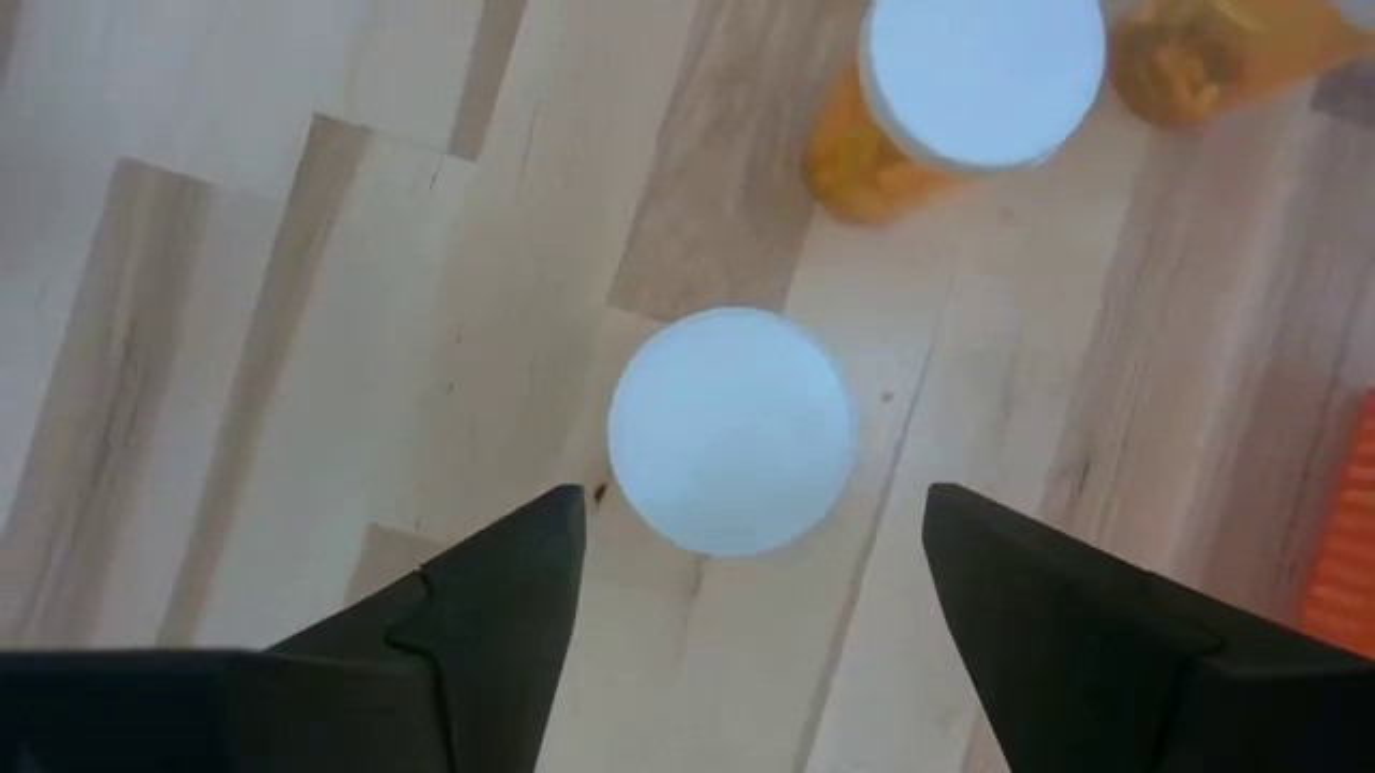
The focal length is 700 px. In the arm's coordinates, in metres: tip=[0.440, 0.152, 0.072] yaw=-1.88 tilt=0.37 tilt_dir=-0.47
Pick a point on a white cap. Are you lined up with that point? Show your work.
White cap: pixel (733, 417)
Spot straight below the gripper: (744, 494)
Error right in the image ≈ -0.002 m
Error up in the image ≈ 0.013 m
Image right, in the arm's axes = (cos(yaw), sin(yaw)) = (cos(-1.88), sin(-1.88)) = (-0.304, -0.953)
Image up, in the arm's axes = (-sin(yaw), cos(yaw)) = (0.953, -0.304)
Move = error right * image right + error up * image up = -0.002 * (-0.304, -0.953) + 0.013 * (0.953, -0.304) = (0.013, -0.002) m
Goal = tip + move = (0.440, 0.152) + (0.013, -0.002) = (0.453, 0.150) m
Length of the move = sqrt(0.013^2 + (-0.002)^2) = 0.013 m
Lined up (within 0.02 m)? 0.013 < 0.02, so yes
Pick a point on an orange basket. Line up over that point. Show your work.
Orange basket: pixel (1339, 602)
Spot straight below the gripper: (744, 494)
Error right in the image ≈ 0.172 m
Error up in the image ≈ -0.039 m
Image right, in the arm's axes = (cos(yaw), sin(yaw)) = (cos(-1.88), sin(-1.88)) = (-0.304, -0.953)
Image up, in the arm's axes = (-sin(yaw), cos(yaw)) = (0.953, -0.304)
Move = error right * image right + error up * image up = 0.172 * (-0.304, -0.953) + (-0.039) * (0.953, -0.304) = (-0.089, -0.152) m
Goal = tip + move = (0.440, 0.152) + (-0.089, -0.152) = (0.351, 0.000) m
Length of the move = sqrt((-0.089)^2 + (-0.152)^2) = 0.176 m
Lined up before the move (within 0.02 m)? 0.176 >= 0.02, so no
